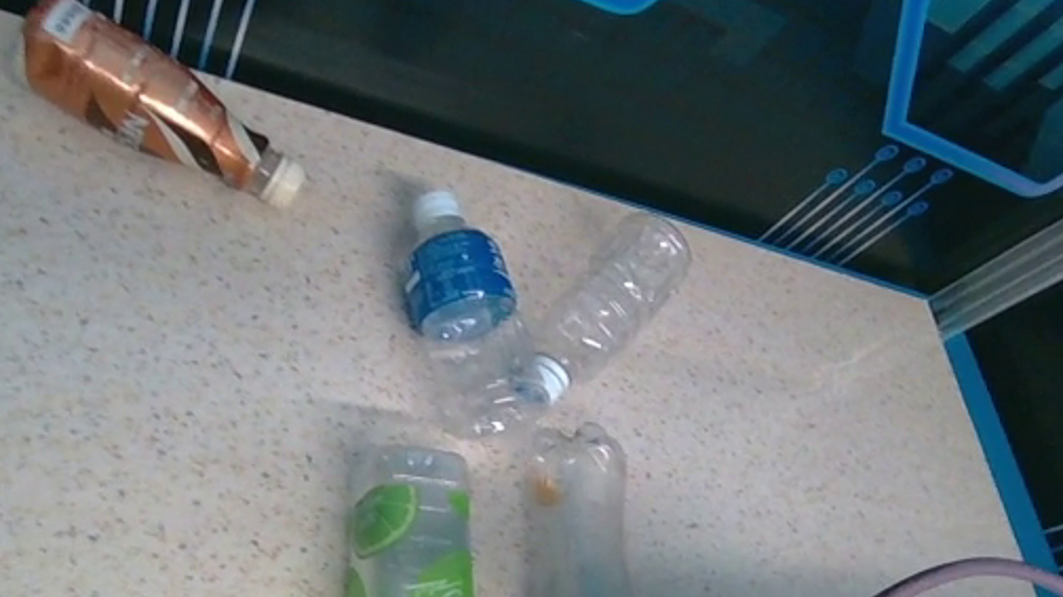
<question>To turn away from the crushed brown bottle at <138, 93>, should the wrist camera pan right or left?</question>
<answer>right</answer>
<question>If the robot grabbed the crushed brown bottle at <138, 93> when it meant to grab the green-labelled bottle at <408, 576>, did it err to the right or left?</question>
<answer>left</answer>
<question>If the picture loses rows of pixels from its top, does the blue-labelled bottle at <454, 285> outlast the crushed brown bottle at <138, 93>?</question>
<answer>yes</answer>
